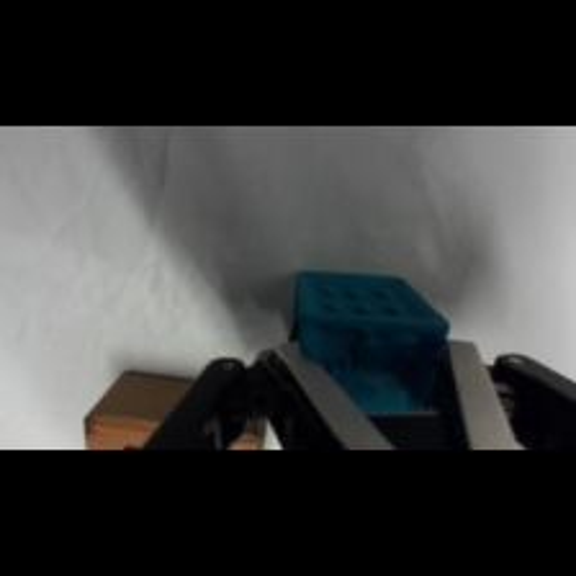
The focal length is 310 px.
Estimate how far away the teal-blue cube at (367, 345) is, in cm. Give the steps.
Actual size ≈ 5.0 cm
Edge pixels: (302, 342), (443, 349)
Size in pixels = sqrt((443 - 302)^2 + (349 - 342)^2) = 141 px
Depth = focal length * actual size / size in pixels = 310 * 5.0 / 141 = 11.0 cm
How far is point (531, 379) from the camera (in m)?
0.10
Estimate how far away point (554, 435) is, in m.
0.10
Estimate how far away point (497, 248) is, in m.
0.15
